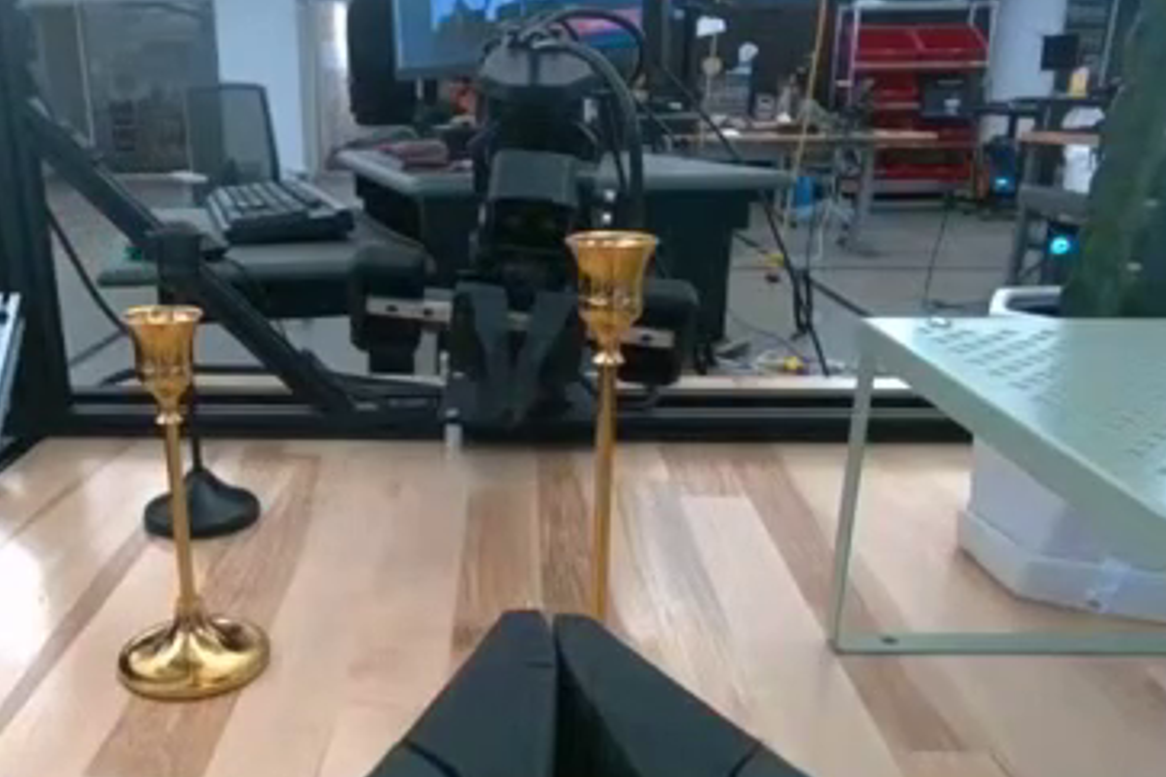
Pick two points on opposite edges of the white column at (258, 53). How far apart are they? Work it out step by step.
Real size ≈ 35.2 cm
Edge pixels: (221, 57), (307, 50)
Apparent size = √((307 - 221)² + (57 - 50)²) = 86 px
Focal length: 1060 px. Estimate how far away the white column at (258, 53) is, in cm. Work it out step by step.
Distance = focal length · real size / apparent size = 1060 · 35.2 / 86 = 433.9 cm
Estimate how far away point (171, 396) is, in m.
0.423
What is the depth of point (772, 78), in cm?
425.9
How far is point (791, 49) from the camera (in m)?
4.226
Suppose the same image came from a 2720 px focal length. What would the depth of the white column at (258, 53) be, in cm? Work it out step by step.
Distance = focal length · real size / apparent size = 2720 · 35.2 / 86 = 1113.3 cm
